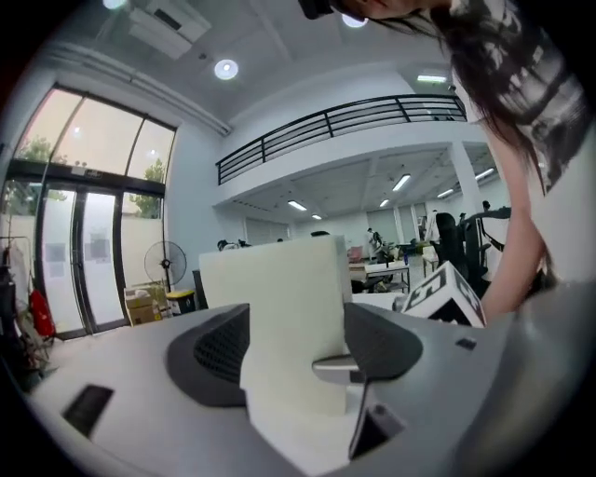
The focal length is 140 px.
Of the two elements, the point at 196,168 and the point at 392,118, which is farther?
the point at 196,168

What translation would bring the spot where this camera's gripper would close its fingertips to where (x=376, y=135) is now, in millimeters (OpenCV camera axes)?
(1273, -1703, 1719)

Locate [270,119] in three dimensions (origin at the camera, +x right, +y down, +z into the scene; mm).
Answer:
(-696, -2905, 2868)

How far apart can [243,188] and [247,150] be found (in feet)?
3.667

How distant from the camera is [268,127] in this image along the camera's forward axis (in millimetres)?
2881

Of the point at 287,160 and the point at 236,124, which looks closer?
the point at 287,160

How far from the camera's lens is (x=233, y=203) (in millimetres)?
3884

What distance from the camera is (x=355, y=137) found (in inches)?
77.15

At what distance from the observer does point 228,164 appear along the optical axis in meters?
3.282

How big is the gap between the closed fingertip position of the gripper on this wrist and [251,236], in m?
4.592

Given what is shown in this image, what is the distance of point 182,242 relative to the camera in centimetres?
242.3

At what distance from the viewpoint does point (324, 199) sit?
15.493 ft

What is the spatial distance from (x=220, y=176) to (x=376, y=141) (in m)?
3.728

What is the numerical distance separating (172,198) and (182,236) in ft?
2.703

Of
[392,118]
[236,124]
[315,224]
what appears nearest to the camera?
[392,118]

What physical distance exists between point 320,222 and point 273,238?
2642 mm

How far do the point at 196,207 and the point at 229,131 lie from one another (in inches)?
101.56

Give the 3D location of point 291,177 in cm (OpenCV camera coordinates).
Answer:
(-14.4, -113.5, 259.0)

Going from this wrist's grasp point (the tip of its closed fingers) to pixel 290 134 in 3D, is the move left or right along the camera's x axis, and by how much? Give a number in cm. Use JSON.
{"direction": "left", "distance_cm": 18.7}

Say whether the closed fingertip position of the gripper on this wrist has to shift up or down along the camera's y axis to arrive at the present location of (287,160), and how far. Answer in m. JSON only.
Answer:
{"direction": "up", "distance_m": 1.466}

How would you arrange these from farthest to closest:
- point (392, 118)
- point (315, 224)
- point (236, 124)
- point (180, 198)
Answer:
point (315, 224) → point (236, 124) → point (180, 198) → point (392, 118)

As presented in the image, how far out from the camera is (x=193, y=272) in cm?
227.5

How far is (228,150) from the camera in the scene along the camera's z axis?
11.140 feet

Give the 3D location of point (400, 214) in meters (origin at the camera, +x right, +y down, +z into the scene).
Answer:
(4.753, -0.992, 5.631)

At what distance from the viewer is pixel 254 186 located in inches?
107.30

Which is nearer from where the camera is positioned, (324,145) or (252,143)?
(324,145)

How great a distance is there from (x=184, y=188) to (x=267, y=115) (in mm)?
2730
